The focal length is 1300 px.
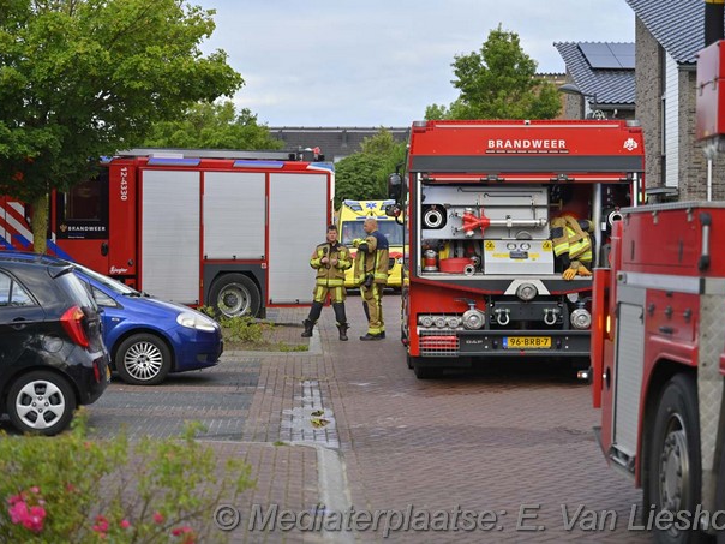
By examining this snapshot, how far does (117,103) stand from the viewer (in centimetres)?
2187

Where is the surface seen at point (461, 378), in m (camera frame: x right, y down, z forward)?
(1.25, 1.35, 16.42)

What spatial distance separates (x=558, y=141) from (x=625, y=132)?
2.66 ft

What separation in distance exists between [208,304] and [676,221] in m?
18.4

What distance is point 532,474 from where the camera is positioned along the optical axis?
9876 mm

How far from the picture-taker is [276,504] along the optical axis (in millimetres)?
8164

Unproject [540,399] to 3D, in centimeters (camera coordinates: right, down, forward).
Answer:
(199, 142, 1445)

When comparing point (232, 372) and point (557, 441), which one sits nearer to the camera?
point (557, 441)

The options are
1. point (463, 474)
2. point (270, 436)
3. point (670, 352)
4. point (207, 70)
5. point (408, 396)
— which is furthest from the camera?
point (207, 70)

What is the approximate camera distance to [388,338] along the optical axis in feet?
74.7

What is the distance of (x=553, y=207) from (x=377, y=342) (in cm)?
665

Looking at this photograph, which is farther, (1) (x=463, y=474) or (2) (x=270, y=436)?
(2) (x=270, y=436)

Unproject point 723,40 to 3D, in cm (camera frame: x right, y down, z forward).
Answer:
(183, -118, 660)

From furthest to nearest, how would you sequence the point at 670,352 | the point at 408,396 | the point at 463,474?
the point at 408,396, the point at 463,474, the point at 670,352

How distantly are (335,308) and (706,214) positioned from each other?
16135 mm

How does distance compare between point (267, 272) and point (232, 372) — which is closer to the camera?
point (232, 372)

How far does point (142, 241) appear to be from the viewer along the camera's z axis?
23.8 meters

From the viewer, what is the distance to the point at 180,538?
5.24 m

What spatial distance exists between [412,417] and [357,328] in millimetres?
12231

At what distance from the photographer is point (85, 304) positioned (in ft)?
38.0

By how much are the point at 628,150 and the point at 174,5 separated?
1042 cm

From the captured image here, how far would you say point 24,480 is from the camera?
5.40 meters

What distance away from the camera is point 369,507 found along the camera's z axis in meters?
8.70
